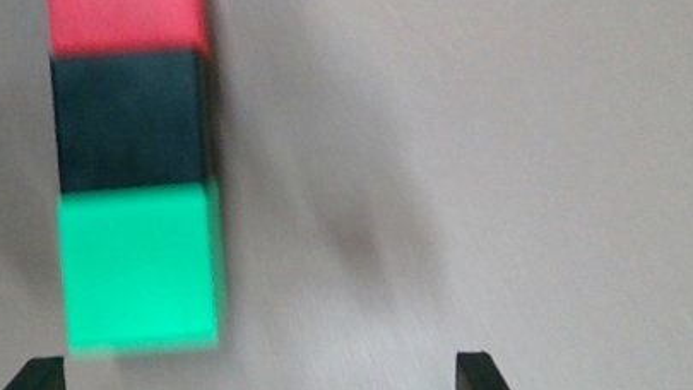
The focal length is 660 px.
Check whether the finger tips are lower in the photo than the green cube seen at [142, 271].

Yes.

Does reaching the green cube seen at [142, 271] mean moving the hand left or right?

For the green cube seen at [142, 271], it's left.

